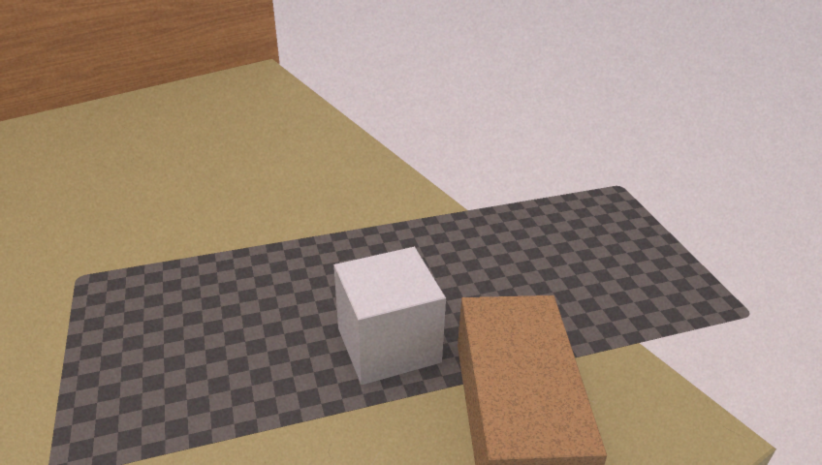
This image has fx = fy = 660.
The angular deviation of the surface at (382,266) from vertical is 90 degrees.
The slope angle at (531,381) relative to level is 0 degrees.
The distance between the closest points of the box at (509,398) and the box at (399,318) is 0.015 meters.
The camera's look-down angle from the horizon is 37 degrees.
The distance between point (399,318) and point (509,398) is 0.103 meters.
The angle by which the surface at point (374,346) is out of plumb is 0 degrees.
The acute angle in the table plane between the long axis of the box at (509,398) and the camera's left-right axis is 87 degrees.
